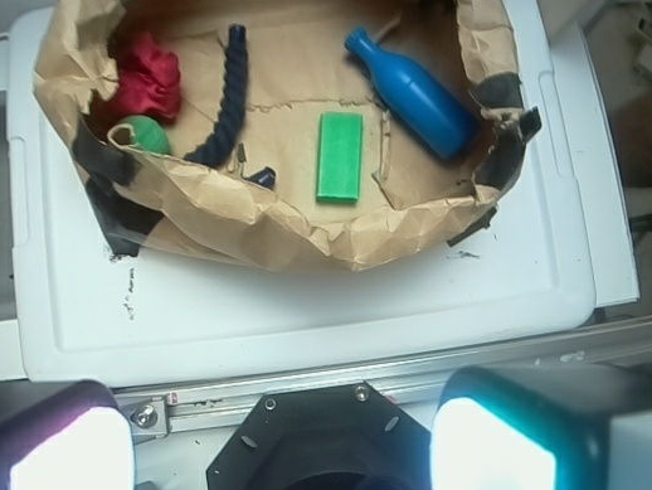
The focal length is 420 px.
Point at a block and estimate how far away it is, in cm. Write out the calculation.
Pixel: (340, 156)
Edge pixels: (337, 203), (342, 112)
Apparent span = √((342 - 337)² + (203 - 112)²) = 91 px
Real span ≈ 6.5 cm
Distance = focal length × real span / apparent span = 420 × 6.5 / 91 = 30.0 cm
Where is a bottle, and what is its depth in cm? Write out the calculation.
Pixel: (415, 92)
Edge pixels: (351, 32), (465, 146)
Apparent span = √((465 - 351)² + (146 - 32)²) = 161 px
Real span ≈ 11.2 cm
Distance = focal length × real span / apparent span = 420 × 11.2 / 161 = 29.2 cm
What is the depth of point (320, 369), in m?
0.289
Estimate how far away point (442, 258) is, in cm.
29.4
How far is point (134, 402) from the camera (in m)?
0.289
